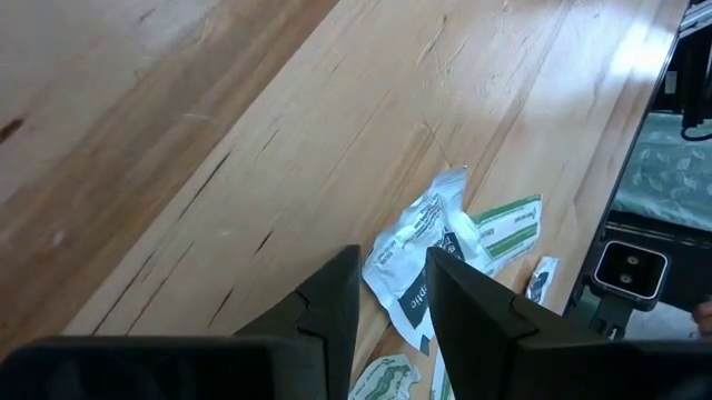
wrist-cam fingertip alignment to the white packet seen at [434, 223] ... 0.016 m to the right, 0.006 m up
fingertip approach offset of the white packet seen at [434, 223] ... 0.019 m
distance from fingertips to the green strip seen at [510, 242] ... 0.082 m
